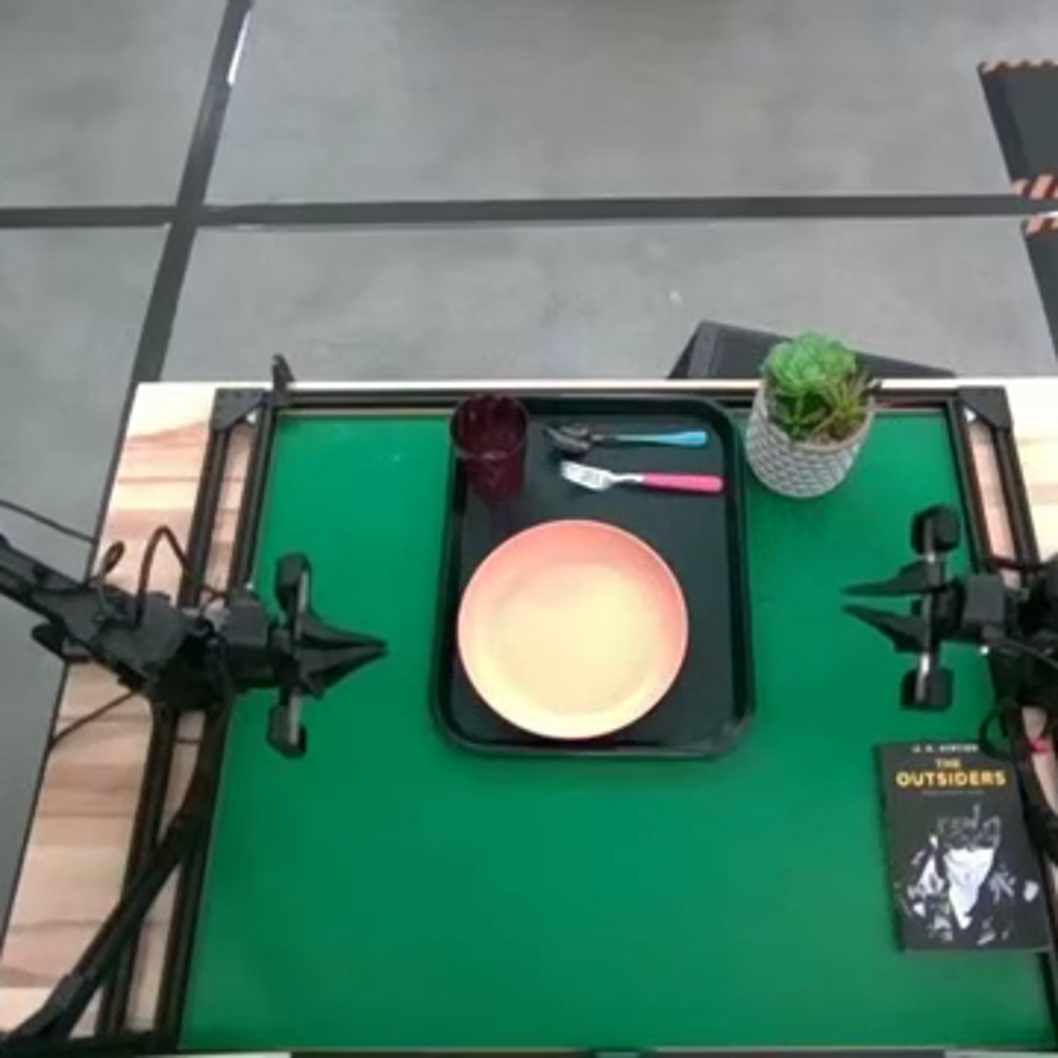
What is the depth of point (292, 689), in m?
0.850
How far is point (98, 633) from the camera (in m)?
0.852
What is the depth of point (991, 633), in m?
0.788
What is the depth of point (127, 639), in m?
0.766
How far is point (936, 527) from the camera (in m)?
0.854
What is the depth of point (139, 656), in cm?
76.0
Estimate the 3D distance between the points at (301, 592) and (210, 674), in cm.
11.1
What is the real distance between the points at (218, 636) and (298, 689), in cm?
8.6
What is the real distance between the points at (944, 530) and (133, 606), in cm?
71.1
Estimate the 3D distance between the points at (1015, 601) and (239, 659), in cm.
68.9
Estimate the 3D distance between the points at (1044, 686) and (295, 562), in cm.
73.7
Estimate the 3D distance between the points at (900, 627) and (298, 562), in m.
0.559
